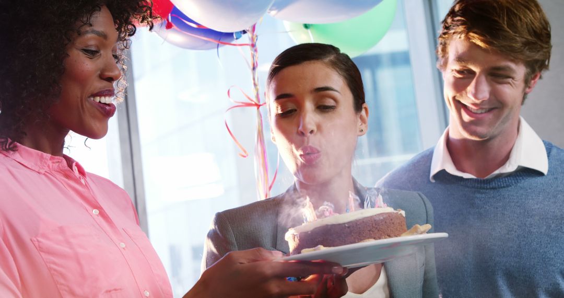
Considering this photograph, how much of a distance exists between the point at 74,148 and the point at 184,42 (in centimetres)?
164

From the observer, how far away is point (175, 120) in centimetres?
479

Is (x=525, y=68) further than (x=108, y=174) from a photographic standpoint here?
No

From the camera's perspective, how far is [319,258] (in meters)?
1.17

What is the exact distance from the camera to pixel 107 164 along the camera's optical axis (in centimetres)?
409

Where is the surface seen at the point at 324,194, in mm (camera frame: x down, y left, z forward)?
(162, -151, 1927)

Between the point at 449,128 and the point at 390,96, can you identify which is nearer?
the point at 449,128

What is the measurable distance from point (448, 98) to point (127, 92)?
2611 mm

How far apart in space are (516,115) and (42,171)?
182 cm

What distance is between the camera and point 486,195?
218 centimetres

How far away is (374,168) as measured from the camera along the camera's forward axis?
467cm

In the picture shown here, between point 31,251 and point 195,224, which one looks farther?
point 195,224

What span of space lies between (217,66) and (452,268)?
319cm

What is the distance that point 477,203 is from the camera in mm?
2172

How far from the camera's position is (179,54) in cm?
479

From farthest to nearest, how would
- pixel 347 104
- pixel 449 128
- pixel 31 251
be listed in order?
pixel 449 128 → pixel 347 104 → pixel 31 251

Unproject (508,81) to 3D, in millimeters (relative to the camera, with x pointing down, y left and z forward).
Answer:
(-267, -902, 2170)

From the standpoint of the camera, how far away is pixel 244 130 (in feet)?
15.5

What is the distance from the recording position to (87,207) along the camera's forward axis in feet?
4.61

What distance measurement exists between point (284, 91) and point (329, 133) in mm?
211

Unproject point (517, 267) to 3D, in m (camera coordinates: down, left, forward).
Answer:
(0.45, -0.89, 2.04)

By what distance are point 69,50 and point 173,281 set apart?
344 centimetres

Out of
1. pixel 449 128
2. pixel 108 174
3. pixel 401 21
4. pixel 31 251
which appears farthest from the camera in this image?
pixel 401 21
